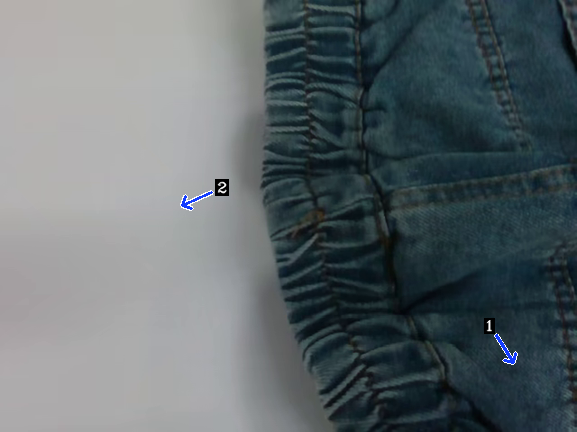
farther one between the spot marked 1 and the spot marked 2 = spot marked 2
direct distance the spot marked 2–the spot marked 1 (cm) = 15
